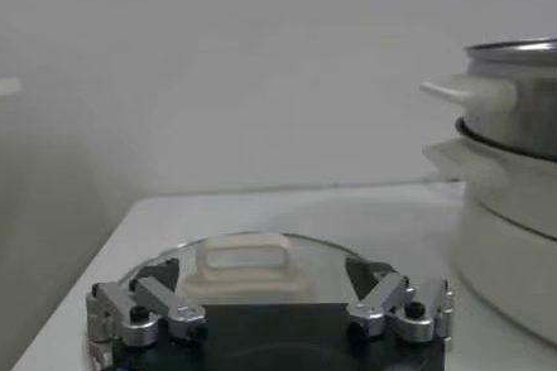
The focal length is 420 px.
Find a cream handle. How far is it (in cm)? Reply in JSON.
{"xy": [484, 95], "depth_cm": 30.8}
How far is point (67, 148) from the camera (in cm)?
67.6
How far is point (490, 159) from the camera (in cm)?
32.3
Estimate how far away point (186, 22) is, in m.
0.613
